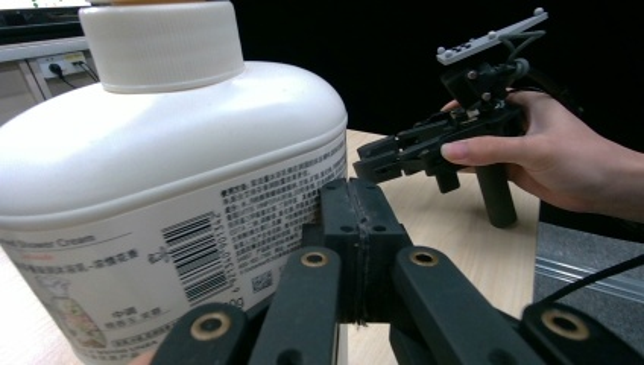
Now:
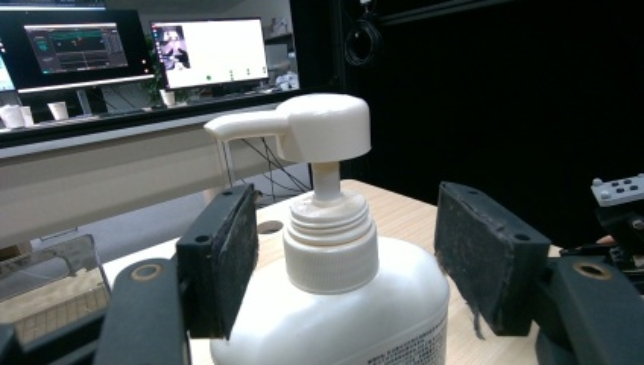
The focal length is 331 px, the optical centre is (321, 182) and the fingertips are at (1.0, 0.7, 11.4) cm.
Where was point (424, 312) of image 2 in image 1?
[306, 129]
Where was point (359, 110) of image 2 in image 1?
out of view
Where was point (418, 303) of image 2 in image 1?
[296, 115]
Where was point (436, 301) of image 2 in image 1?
[324, 118]
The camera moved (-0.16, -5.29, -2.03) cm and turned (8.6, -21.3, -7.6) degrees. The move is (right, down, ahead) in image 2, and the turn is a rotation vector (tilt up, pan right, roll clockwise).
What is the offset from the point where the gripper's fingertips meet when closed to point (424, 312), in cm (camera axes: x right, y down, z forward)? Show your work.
Match in image 1: (306, 129)
Lens distortion: small
With the camera's turn undone = (306, 129) rotated by (-8.6, 21.3, 7.6) degrees = (437, 185)
Parallax in y = 185 − 312 = -127 px
Pixels from centre = 185 − 182 = 3 px
Depth = (focal length × move down − pixels from centre × move ahead) / parallax = (331 × (-5.29) − 3 × (-2.03)) / (-127) = (-1750.99 − (-6.09)) / (-127) = -1744.9 / (-127) = 13.7 cm
Right of the camera = (x − centre x) × depth / focal length = (424 − 321) × 13.7 / 331 = 4.3 cm
Down from the camera = (y − centre y) × depth / focal length = (312 − 182) × 13.7 / 331 = 5.4 cm
From the fingertips = (right, down, depth) − fingertips = (4.3, 5.4, 13.7) − (1.0, 0.7, 11.4) = (3.3, 4.7, 2.3) cm
Would the fingertips close on that exact spot? no
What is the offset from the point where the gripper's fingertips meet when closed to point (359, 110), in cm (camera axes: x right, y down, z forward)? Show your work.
Match in image 1: out of view, so can't triangulate
Depth by eye ≈ 10.7 cm
Right of the camera = (x − centre x) × depth / focal length = (359 − 321) × 10.7 / 331 = 1.2 cm
Down from the camera = (y − centre y) × depth / focal length = (110 − 182) × 10.7 / 331 = -2.3 cm
From the fingertips = (right, down, depth) − fingertips = (1.2, -2.3, 10.7) − (1.0, 0.7, 11.4) = (0.2, -3.0, -0.7) cm
Would the fingertips close on that exact spot? no
